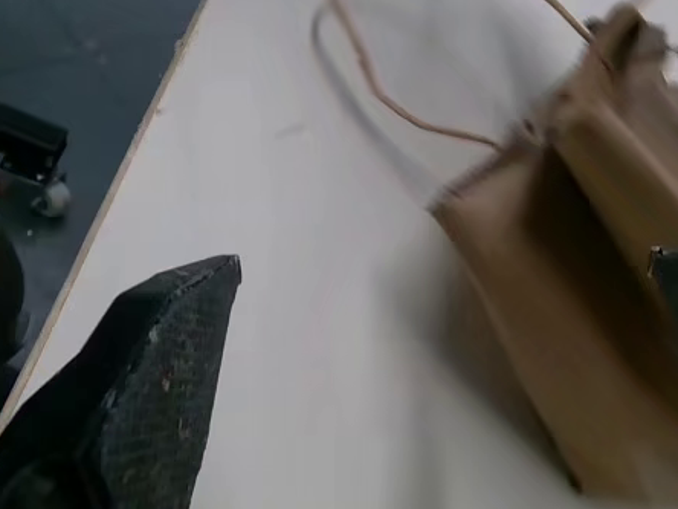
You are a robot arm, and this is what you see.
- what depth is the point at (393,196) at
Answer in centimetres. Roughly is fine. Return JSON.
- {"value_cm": 23}
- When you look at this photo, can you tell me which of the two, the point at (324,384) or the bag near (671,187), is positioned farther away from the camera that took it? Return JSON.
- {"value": "point at (324,384)"}
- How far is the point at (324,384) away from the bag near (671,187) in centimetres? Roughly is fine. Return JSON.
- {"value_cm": 11}
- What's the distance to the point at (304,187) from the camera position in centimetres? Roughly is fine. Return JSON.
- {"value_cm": 21}
